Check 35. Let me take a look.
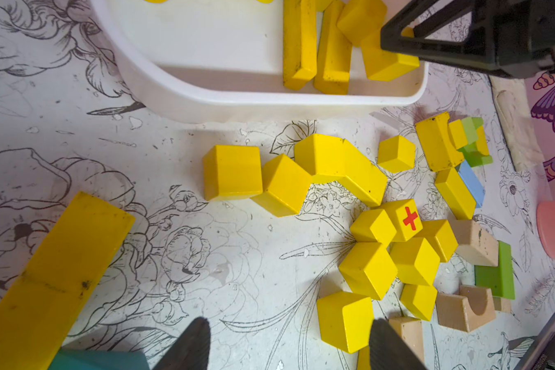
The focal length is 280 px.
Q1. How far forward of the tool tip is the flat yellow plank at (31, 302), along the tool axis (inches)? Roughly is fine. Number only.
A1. 1

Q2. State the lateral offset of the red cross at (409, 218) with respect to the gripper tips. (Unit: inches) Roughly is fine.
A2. 4 to the right

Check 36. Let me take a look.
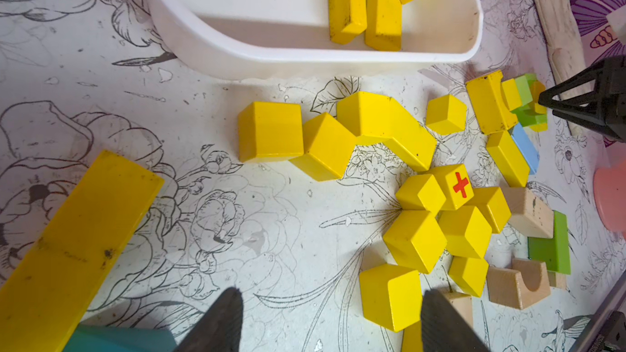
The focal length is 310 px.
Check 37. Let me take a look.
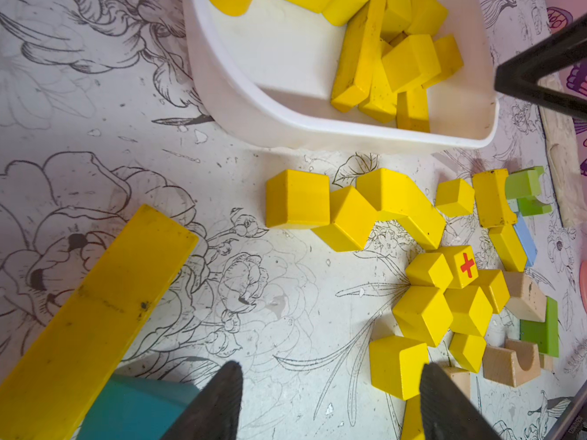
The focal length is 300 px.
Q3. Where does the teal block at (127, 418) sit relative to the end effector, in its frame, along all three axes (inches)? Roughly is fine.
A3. 3 to the left, then 2 down, then 0 forward

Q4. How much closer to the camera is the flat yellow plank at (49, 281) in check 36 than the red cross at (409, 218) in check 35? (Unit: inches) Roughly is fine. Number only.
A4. 5

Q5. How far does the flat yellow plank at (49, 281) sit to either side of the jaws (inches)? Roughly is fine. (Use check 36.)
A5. 5 to the left

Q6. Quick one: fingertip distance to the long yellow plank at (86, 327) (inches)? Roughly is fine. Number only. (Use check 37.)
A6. 4

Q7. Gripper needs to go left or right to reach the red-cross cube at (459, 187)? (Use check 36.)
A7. right

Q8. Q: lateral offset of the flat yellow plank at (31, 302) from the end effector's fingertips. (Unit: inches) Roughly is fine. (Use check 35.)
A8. 5 to the left

